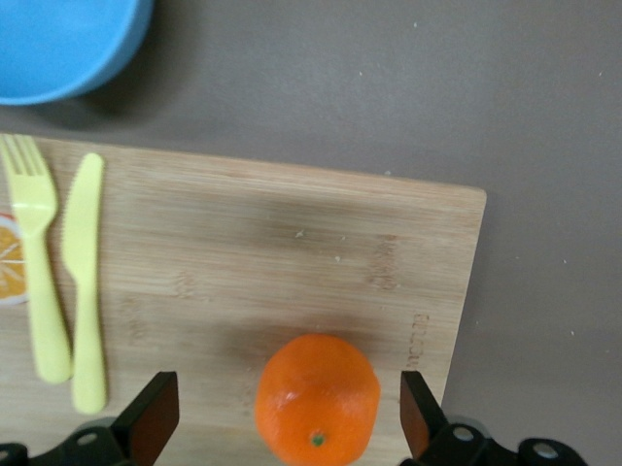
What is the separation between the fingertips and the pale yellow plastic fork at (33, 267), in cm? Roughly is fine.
~18 centimetres
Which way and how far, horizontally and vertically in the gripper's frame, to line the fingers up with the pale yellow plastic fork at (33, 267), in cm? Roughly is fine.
16 centimetres left, 4 centimetres up
